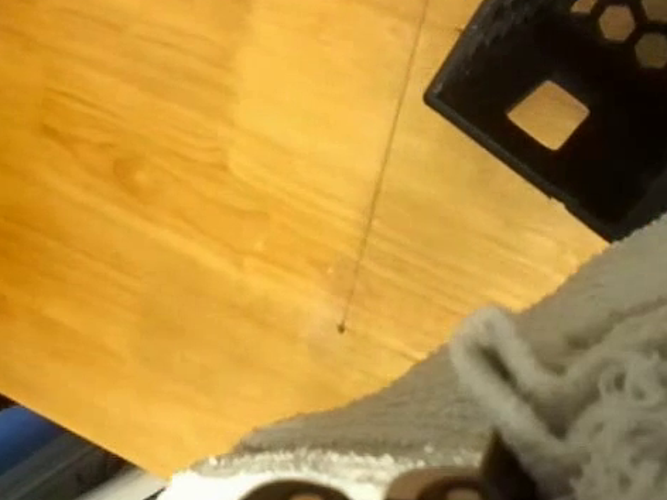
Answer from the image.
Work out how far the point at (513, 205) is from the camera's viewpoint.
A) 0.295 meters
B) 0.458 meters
B
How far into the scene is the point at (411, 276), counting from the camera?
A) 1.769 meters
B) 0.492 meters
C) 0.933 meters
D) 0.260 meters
B
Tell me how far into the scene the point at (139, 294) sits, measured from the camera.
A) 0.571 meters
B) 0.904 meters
A
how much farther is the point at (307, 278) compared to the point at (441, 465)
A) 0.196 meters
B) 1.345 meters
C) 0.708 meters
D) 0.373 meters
D
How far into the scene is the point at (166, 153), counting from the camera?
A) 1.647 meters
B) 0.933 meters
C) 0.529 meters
C
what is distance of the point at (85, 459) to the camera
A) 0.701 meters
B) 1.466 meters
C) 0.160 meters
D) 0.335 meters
B
